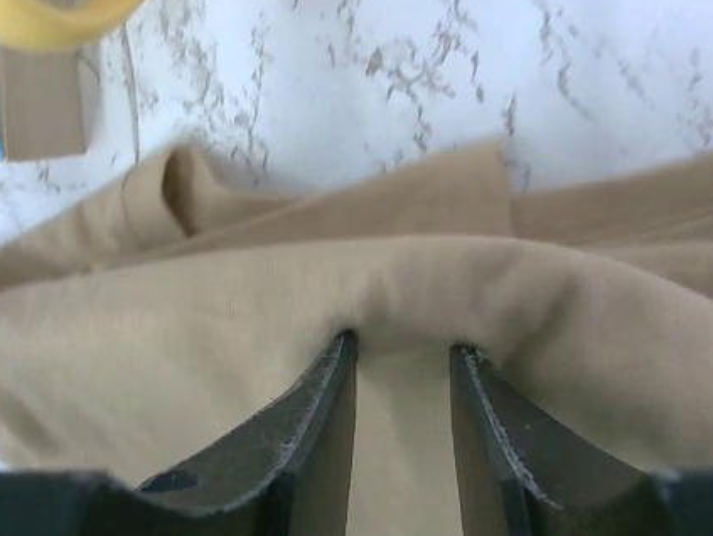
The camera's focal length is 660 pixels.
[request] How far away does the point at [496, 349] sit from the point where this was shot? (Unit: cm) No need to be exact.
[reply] Around 15 cm
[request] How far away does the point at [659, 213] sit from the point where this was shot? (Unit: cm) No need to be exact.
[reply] Around 16 cm
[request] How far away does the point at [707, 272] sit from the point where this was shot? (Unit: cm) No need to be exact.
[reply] Around 15 cm
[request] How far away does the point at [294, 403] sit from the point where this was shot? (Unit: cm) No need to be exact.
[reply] Around 11 cm
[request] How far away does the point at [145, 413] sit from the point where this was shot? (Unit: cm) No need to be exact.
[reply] Around 19 cm
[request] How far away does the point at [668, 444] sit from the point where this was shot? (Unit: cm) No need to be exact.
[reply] Around 14 cm
